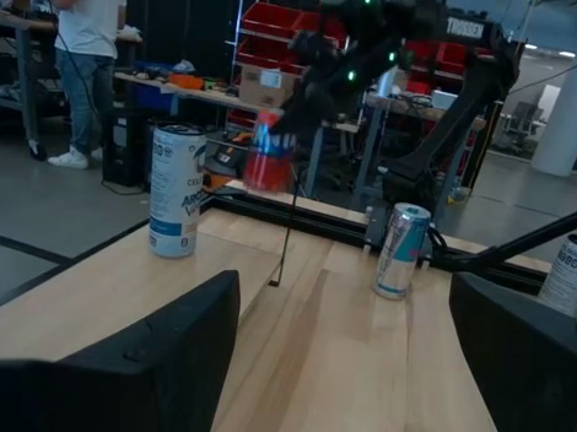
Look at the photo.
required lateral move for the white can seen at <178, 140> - left
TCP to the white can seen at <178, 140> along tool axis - 34cm
